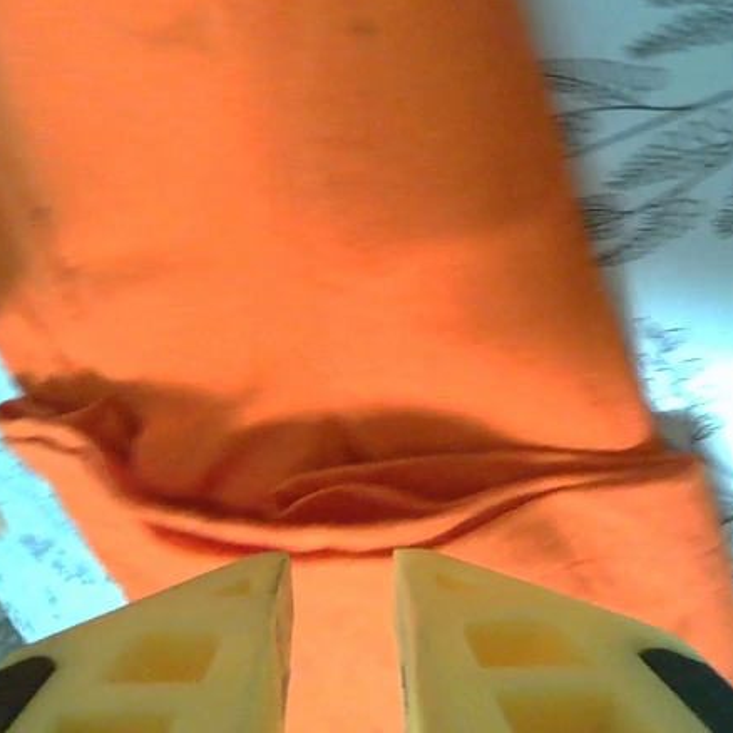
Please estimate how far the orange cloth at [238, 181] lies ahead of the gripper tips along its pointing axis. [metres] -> Looks like 0.07 m.
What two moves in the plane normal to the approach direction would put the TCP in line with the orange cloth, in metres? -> Roughly 0.02 m to the left and 0.04 m up.
